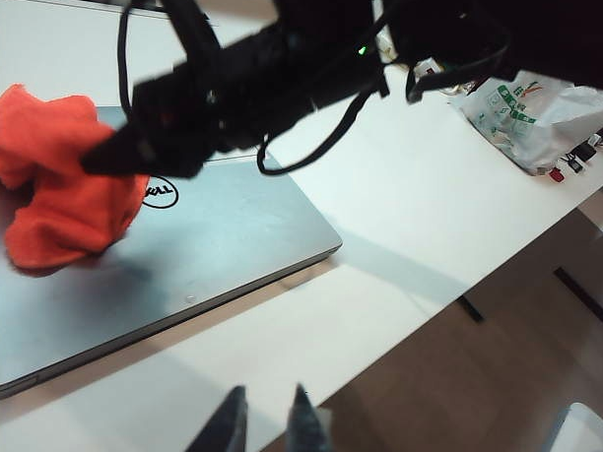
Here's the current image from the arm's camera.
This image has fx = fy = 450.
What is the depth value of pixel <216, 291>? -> 35.6 centimeters
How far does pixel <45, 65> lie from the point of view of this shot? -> 47.0 centimeters
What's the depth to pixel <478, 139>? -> 99.7 centimeters
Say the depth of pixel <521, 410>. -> 162.1 centimeters
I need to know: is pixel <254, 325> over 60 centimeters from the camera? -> Nope
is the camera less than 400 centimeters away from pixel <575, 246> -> Yep
